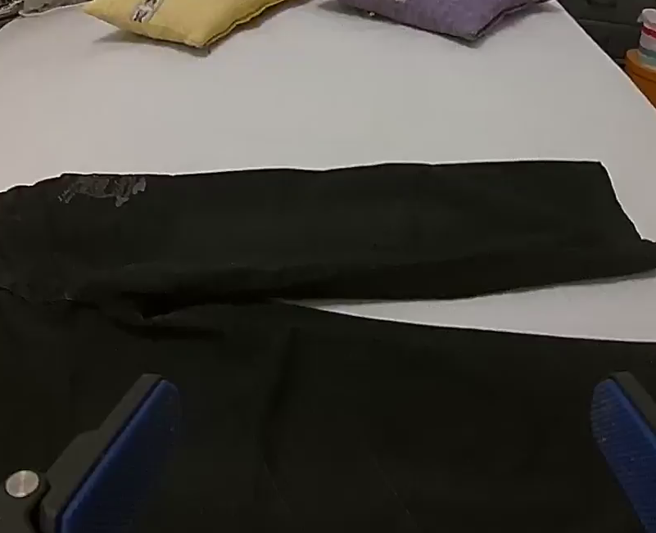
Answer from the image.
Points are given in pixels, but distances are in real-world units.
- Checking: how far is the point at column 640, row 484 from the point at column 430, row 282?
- 26.9 cm
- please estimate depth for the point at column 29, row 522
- 7.1 cm
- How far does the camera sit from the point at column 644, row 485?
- 8.0 cm
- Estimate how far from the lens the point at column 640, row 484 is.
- 8.2 cm
